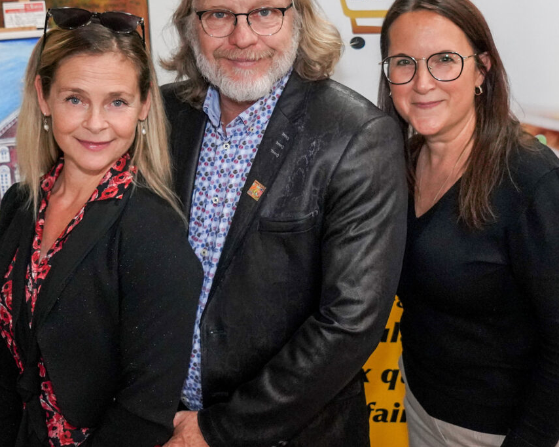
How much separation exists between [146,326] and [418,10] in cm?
77

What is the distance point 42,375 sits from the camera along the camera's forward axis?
150cm

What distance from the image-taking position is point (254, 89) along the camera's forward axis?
5.23 feet

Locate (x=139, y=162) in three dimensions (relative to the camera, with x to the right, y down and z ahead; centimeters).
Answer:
(-26, -11, 153)

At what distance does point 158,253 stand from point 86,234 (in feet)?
0.42

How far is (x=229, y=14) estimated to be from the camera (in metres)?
1.60

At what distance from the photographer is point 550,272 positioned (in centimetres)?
144

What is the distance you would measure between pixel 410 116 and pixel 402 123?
140 mm

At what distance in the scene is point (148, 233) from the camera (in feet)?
4.71

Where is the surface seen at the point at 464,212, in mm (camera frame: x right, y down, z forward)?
(335, -20, 1503)

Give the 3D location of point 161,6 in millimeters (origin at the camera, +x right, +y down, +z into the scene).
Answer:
(-486, -891, 3399)

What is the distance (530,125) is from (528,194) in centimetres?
105

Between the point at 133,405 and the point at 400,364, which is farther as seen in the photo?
the point at 400,364

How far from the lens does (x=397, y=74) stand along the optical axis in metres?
1.60

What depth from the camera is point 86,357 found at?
4.78ft

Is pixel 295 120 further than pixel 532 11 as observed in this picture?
No

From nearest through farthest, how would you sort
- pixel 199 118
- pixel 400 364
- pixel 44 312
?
1. pixel 44 312
2. pixel 199 118
3. pixel 400 364

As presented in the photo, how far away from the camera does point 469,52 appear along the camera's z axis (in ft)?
5.09

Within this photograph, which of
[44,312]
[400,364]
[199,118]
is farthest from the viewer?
[400,364]

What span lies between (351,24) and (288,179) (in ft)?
3.07

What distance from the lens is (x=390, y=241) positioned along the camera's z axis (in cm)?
151

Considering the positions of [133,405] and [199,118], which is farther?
[199,118]

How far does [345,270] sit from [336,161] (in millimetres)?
202
